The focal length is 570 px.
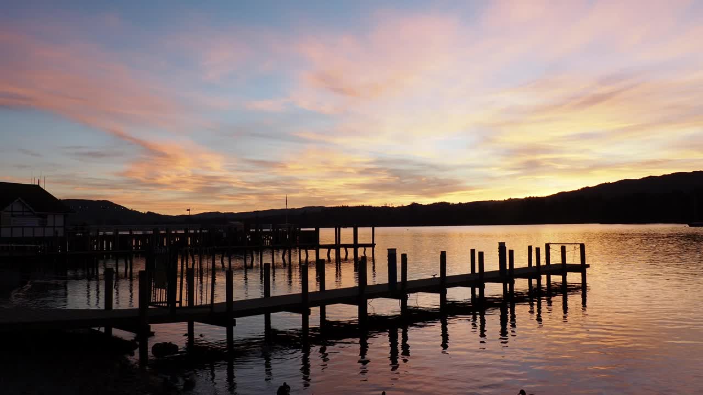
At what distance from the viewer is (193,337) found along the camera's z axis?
21672 mm

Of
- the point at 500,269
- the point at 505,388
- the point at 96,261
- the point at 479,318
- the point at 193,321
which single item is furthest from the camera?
the point at 96,261

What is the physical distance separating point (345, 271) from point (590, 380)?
4081 cm

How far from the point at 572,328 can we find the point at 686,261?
43427mm

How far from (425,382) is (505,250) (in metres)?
19.7

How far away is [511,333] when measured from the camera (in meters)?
24.4

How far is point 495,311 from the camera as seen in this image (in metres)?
30.3

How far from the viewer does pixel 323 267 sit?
2545 cm

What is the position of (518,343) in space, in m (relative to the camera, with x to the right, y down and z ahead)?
(6.44, 5.66, 22.17)

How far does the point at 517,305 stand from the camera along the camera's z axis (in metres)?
32.3

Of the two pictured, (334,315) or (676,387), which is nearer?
(676,387)

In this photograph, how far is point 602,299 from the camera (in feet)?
113

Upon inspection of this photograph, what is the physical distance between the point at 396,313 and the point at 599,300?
13.4 m

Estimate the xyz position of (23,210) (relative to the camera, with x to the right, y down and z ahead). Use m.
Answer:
(-32.09, 1.32, 56.19)

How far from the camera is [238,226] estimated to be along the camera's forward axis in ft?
251

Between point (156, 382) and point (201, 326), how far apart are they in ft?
27.6

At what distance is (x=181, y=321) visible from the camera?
62.5ft

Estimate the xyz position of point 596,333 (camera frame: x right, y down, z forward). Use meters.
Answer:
(10.29, 5.71, 24.08)

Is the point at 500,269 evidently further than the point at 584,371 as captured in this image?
Yes

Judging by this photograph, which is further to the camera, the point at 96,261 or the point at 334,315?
the point at 96,261

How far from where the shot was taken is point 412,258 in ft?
254

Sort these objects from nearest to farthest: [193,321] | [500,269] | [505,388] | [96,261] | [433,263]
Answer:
[505,388]
[193,321]
[500,269]
[96,261]
[433,263]

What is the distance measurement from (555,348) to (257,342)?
11232mm
